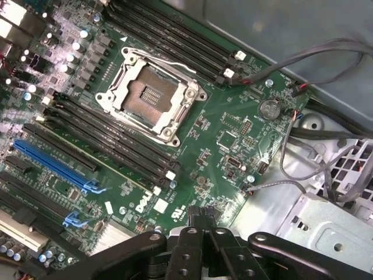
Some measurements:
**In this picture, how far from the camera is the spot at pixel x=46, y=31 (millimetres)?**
about 245 millimetres

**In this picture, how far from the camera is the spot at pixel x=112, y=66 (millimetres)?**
about 243 millimetres

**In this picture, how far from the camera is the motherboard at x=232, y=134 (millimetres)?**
about 242 millimetres

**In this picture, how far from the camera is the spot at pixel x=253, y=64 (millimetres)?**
about 239 millimetres

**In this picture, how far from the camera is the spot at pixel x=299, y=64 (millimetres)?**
about 210 millimetres

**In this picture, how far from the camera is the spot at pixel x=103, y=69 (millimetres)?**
about 244 millimetres

